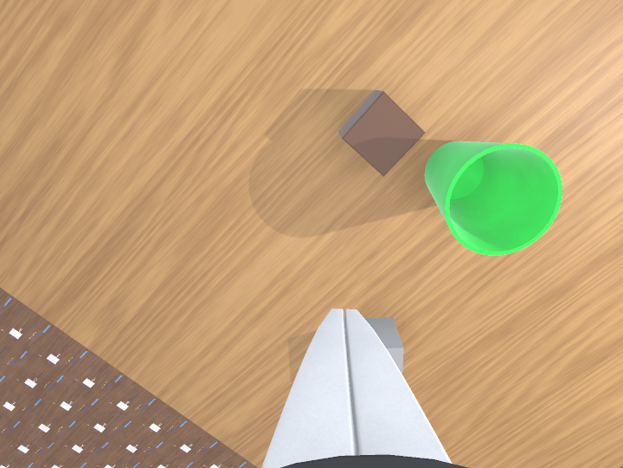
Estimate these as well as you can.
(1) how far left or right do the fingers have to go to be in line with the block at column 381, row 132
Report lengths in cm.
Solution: 4.0 centimetres right.
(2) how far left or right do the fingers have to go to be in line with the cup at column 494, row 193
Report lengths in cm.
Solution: 15.0 centimetres right.
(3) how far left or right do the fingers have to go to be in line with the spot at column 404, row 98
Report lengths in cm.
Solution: 6.7 centimetres right.
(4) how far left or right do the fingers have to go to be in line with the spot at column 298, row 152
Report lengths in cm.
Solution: 3.2 centimetres left.
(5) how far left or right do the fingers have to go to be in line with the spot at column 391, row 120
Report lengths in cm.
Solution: 4.8 centimetres right.
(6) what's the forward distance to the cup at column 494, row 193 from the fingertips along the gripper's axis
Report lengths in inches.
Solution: 9.2 inches.
